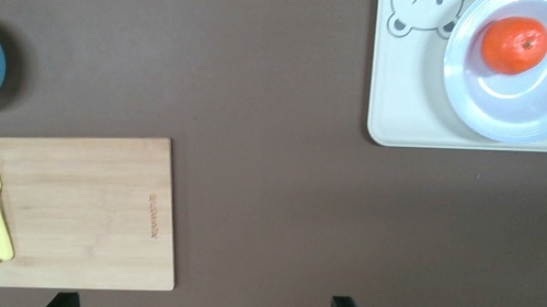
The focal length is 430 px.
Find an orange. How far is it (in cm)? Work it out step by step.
Location: (515, 44)
Opposite edges: (508, 17), (522, 71)
Apparent size = √((522 − 508)² + (71 − 17)²) = 56 px
True size ≈ 7.4 cm
Depth = focal length × true size / apparent size = 430 × 7.4 / 56 = 56.8 cm
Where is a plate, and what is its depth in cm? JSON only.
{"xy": [508, 105], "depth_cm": 61.0}
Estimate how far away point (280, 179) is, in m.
0.639
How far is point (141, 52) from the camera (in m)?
0.611
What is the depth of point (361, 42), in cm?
60.2
